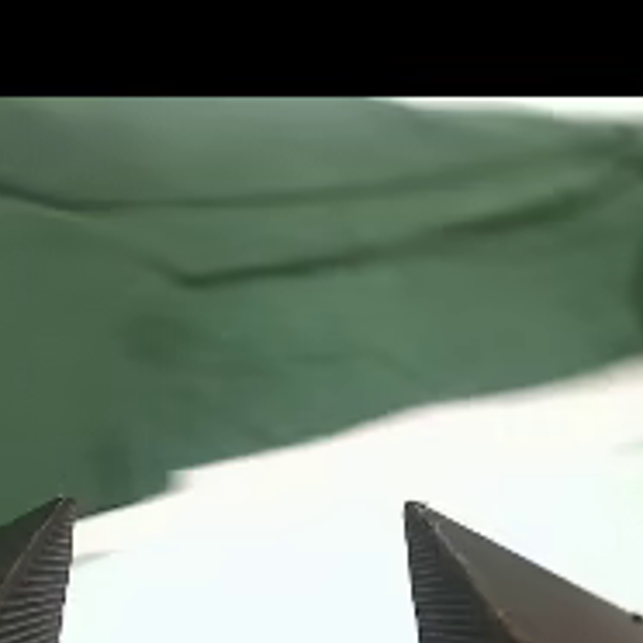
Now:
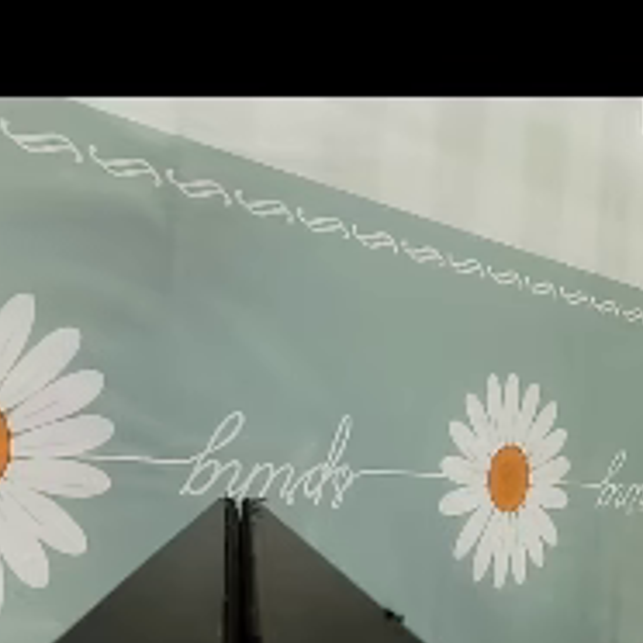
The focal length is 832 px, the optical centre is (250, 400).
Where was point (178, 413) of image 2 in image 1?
out of view
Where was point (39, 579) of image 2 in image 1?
out of view
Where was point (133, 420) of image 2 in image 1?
out of view
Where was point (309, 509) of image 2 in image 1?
out of view
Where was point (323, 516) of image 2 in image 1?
out of view
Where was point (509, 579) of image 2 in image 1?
out of view
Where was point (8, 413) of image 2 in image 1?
out of view
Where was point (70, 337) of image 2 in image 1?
out of view
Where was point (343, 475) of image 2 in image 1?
out of view
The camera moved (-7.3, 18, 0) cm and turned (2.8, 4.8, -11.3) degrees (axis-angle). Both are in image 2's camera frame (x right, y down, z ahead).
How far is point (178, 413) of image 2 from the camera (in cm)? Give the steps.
Match in image 1: out of view, so can't triangulate
Depth ≈ 34.8 cm
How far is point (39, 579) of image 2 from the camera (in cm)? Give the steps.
Match in image 1: out of view, so can't triangulate
Depth ≈ 31.1 cm
